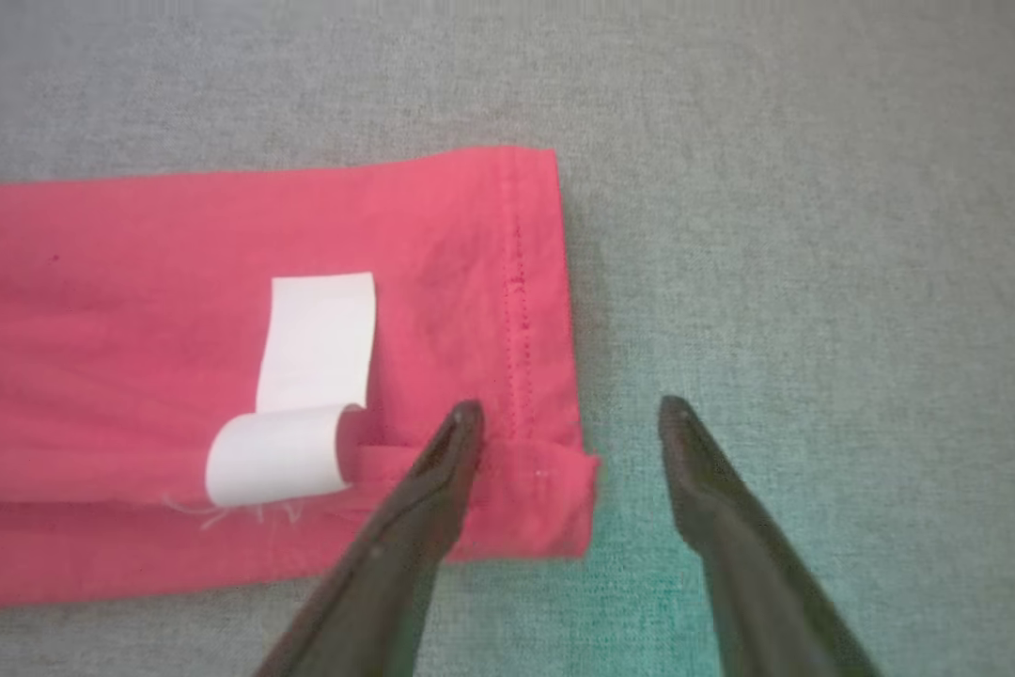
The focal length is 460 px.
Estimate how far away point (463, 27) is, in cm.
16.9
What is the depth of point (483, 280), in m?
0.123
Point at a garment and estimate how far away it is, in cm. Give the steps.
Position in the image: (122, 269)
Opposite edges: (252, 173), (282, 578)
Size in pixels = √((282 − 252)² + (578 − 173)²) = 406 px
Real size ≈ 11.4 cm
Distance = focal length × real size ÷ size in pixels = 460 × 11.4 ÷ 406 = 12.9 cm
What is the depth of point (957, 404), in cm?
14.1
